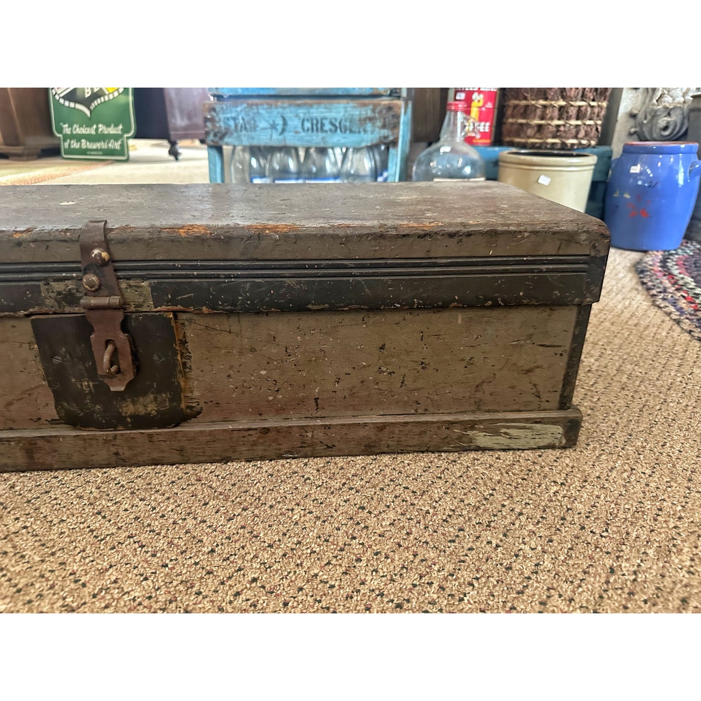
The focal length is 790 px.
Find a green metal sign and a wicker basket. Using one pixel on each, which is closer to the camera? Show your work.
Green metal sign: at (93, 121), depth: about 223.5 cm
Wicker basket: at (553, 117), depth: about 175.3 cm
Compare the depths: 175.3 < 223.5
Closer to the camera: wicker basket
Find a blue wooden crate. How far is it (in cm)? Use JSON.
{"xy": [308, 121], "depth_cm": 156.1}
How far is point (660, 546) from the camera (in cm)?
93.6
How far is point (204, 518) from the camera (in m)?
0.958
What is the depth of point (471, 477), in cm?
100.5
